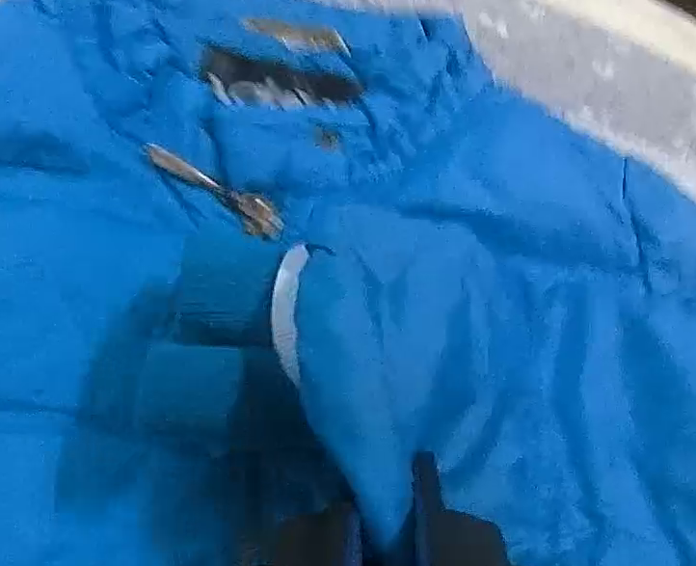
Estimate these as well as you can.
(1) Need depth of point (644, 314) from the camera. I need it in centimeters. Format: JSON
Solution: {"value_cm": 20.6}
(2) Need depth of point (605, 411) from the camera. I need it in centimeters. Format: JSON
Solution: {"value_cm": 18.0}
(3) Need depth of point (378, 453) from the camera. I need it in centimeters. Format: JSON
Solution: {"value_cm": 11.1}
(4) Need depth of point (559, 54) from the camera. I need it in centimeters. Format: JSON
Solution: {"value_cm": 35.5}
(5) Need depth of point (332, 530) from the camera. I need it in centimeters. Format: JSON
Solution: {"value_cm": 9.4}
(6) Need depth of point (601, 244) from the camera. I need it in centimeters. Format: JSON
Solution: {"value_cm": 23.1}
